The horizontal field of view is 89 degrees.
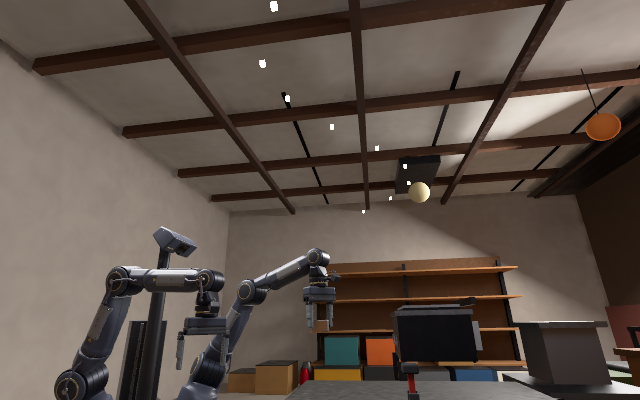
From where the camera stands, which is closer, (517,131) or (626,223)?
(517,131)

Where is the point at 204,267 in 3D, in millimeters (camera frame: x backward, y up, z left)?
(-7315, -1509, 2582)

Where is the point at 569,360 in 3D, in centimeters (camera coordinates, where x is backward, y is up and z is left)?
(-228.2, -111.9, -174.0)

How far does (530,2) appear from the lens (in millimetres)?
2990

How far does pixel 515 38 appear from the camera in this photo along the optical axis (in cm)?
355.7

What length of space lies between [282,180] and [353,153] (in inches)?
71.88

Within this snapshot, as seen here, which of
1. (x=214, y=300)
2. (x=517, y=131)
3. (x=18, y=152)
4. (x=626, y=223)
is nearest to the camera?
(x=214, y=300)

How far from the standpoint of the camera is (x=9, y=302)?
10.993 feet

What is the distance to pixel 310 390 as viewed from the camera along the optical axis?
2.037m

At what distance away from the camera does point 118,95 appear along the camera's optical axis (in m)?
4.324

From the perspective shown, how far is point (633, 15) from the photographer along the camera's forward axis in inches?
130.36

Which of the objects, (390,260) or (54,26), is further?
(390,260)

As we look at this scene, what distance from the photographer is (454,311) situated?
3449 millimetres

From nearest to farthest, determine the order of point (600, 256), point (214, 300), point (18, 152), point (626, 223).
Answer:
point (214, 300)
point (18, 152)
point (626, 223)
point (600, 256)

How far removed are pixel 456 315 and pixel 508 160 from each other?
4.097 metres

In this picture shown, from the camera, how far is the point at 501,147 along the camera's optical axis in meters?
5.504

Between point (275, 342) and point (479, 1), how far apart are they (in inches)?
285.49

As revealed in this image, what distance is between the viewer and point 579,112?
15.942 feet

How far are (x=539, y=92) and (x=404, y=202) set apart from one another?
4.309 m

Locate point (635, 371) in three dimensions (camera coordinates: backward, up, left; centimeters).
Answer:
(-260.1, -136.3, -250.8)

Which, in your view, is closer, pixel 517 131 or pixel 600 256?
pixel 517 131

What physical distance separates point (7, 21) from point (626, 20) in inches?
246.46

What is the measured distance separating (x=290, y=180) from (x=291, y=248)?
205.4 centimetres
